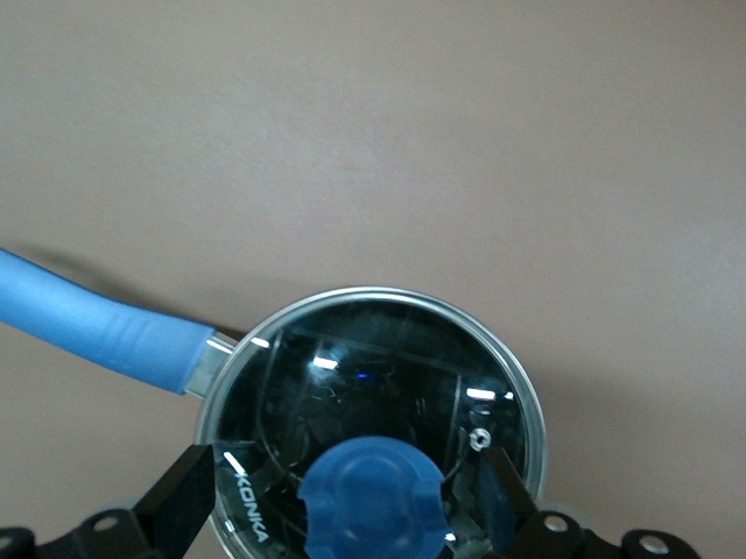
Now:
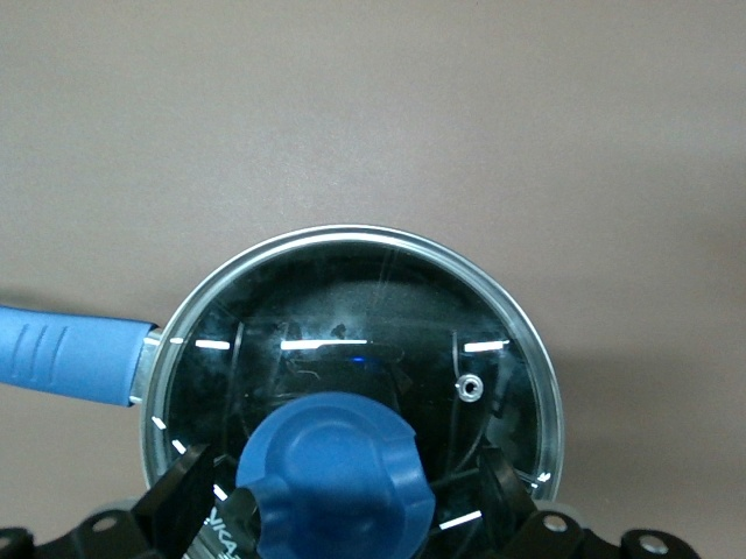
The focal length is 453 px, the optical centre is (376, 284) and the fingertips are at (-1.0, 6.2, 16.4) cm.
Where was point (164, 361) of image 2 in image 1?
[231, 369]
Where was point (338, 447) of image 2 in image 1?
[380, 478]
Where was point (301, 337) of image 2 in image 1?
[331, 356]
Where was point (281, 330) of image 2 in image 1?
[315, 345]
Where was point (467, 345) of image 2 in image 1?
[470, 389]
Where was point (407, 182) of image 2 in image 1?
[444, 236]
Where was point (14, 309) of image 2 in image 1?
[103, 295]
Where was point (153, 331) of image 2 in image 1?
[215, 335]
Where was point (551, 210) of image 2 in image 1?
[558, 285]
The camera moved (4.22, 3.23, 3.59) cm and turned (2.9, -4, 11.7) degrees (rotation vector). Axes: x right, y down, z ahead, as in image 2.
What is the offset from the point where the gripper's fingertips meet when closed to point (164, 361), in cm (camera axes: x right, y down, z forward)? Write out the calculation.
Same point in image 1: (231, 369)
Lens distortion: small
Without the rotation = (231, 369) rotated by (-2.9, 4, -11.7) degrees = (286, 415)
Disparity in x = 286 - 164 = 122 px
Pixels from centre = 286 - 376 = -90 px
Depth = (focal length · move right - pixels from centre · move ahead) / disparity = (453 · 4.22 - (-90) · 3.59) / 122 = (1911.66 - (-323.1)) / 122 = 2234.76 / 122 = 18.3 cm
Right of the camera = (x - centre x) · depth / focal length = (164 - 376) · 18.3 / 453 = -8.6 cm
Down from the camera = (y - centre y) · depth / focal length = (361 - 284) · 18.3 / 453 = 3.1 cm
Offset = (right, down, depth) - fingertips = (-8.6, 3.1, 18.3) - (-1.0, 6.2, 16.4) = (-7.6, -3.1, 1.9) cm
If I closed now, would that point be between the fingertips? no
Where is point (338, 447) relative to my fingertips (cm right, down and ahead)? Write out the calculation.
Same point in image 1: (380, 478)
Lens distortion: small
Without the rotation = (380, 478) rotated by (-2.9, 4, -11.7) degrees = (455, 499)
Disparity in x = 455 - 338 = 117 px
Pixels from centre = 455 - 376 = 79 px
Depth = (focal length · move right - pixels from centre · move ahead) / disparity = (453 · 4.22 - 79 · 3.59) / 117 = (1911.66 - 283.61) / 117 = 1628.05 / 117 = 13.9 cm
Right of the camera = (x - centre x) · depth / focal length = (338 - 376) · 13.9 / 453 = -1.2 cm
Down from the camera = (y - centre y) · depth / focal length = (447 - 284) · 13.9 / 453 = 5.0 cm
Offset = (right, down, depth) - fingertips = (-1.2, 5.0, 13.9) - (-1.0, 6.2, 16.4) = (-0.2, -1.2, -2.5) cm
If I closed now, would that point be between the fingertips? maybe
